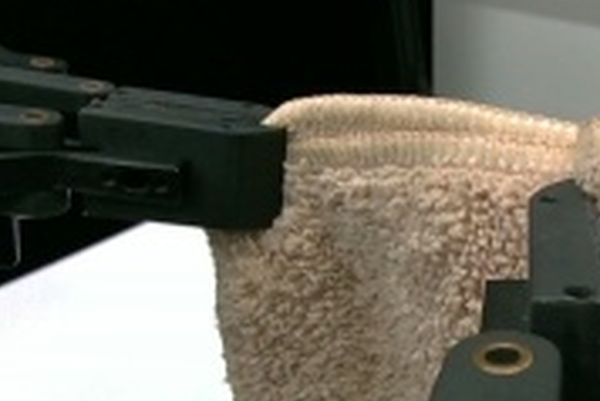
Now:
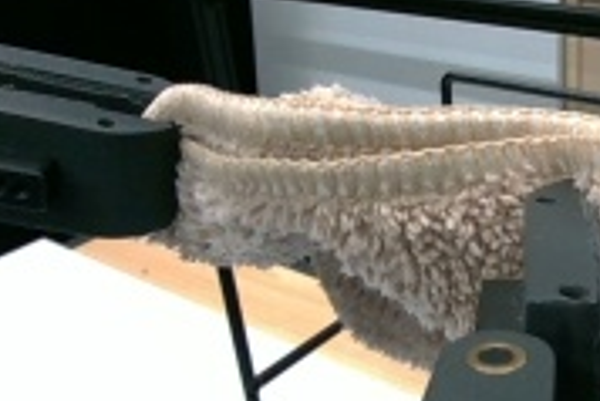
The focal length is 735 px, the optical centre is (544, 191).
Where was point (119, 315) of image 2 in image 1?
hidden
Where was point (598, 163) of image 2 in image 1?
moved
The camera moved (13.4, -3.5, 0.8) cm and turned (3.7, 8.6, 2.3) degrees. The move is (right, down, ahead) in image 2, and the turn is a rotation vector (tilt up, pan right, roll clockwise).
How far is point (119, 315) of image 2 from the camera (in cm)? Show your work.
In image 1: hidden, so can't triangulate
Estimated depth ≈ 58.5 cm
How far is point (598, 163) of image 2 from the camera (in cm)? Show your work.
In image 1: it moved, so can't triangulate
Estimated depth ≈ 10.4 cm
